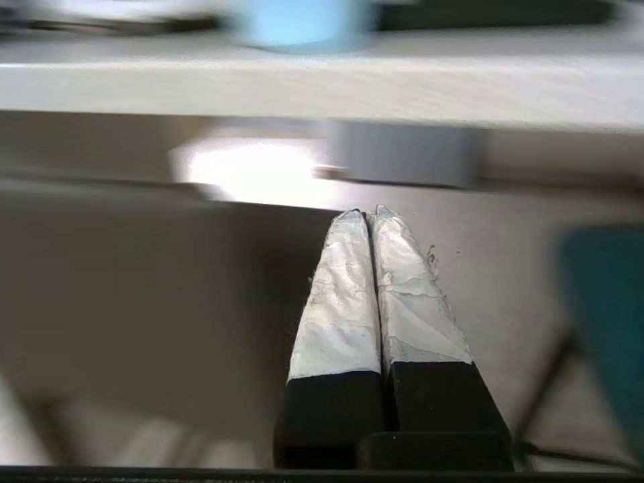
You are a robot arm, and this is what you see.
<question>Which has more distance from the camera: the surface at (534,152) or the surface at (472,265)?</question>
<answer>the surface at (534,152)</answer>
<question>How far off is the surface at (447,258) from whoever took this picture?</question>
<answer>around 1.62 meters</answer>
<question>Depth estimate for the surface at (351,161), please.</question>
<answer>around 2.18 meters</answer>
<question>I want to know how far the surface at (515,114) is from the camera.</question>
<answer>around 0.26 meters</answer>
